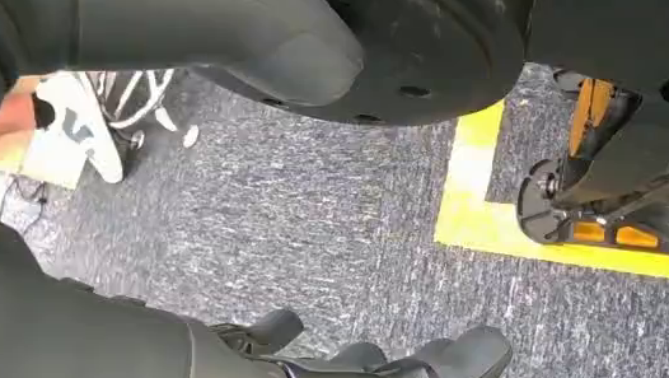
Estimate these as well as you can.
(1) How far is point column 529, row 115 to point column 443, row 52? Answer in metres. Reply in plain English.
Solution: As the crow flies, point column 529, row 115 to point column 443, row 52 is 0.627 m.
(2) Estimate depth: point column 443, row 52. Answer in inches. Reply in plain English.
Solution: From the viewpoint of this photo, point column 443, row 52 is 5.2 in away.
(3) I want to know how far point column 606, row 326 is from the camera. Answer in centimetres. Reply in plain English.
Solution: From the lens, point column 606, row 326 is about 58.6 cm away.
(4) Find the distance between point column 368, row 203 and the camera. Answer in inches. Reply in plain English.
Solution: Point column 368, row 203 sits 33.1 in from the camera.
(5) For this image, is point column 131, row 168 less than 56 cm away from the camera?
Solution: no
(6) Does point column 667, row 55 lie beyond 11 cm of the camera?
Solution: yes
